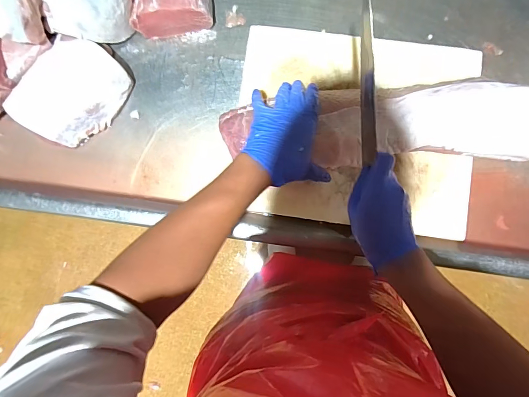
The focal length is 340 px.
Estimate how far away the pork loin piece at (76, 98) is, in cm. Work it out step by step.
Opposite edges: (103, 46), (36, 134)
True span ≈ 18.2 cm
Span in the image = √((103 − 36)² + (134 − 46)²) = 111 px
Depth = focal length × true span ÷ span in the image = 340 × 18.2 ÷ 111 = 55.7 cm
